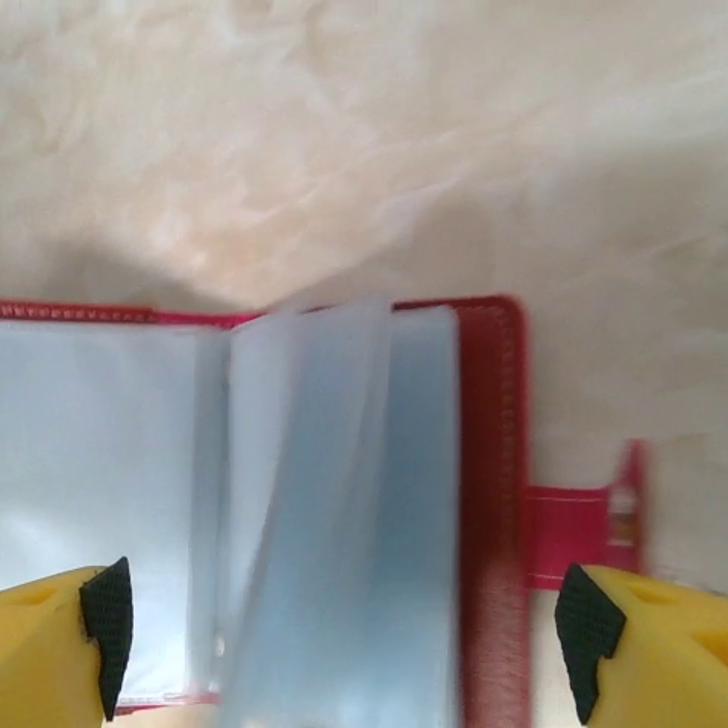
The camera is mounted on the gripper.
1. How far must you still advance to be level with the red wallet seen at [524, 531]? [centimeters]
3.3
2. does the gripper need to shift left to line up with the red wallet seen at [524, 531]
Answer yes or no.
no
